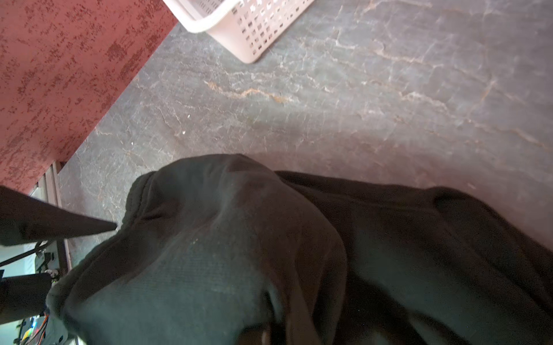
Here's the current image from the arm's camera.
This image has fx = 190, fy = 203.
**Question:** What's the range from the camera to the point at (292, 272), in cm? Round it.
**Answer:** 9 centimetres

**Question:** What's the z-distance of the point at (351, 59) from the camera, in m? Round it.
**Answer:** 0.25 metres

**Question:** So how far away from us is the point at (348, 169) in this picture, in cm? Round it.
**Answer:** 22 centimetres

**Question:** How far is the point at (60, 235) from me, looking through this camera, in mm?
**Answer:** 168 millimetres

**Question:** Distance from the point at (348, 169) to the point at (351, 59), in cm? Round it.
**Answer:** 14 centimetres

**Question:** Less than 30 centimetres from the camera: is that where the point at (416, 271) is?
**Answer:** yes

